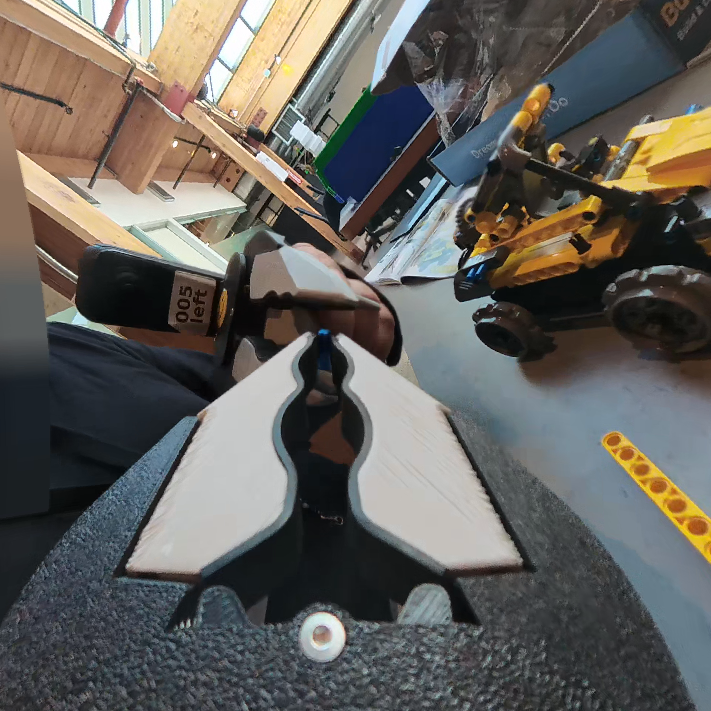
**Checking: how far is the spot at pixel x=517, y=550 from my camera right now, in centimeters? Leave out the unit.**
6.7

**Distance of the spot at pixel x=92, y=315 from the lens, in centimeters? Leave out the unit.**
22.1

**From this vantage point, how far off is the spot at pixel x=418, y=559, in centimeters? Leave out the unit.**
6.4

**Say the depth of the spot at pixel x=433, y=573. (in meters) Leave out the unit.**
0.063

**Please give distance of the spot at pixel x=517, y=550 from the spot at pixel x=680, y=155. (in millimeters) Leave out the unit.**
163

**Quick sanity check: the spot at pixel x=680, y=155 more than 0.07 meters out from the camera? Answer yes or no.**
yes

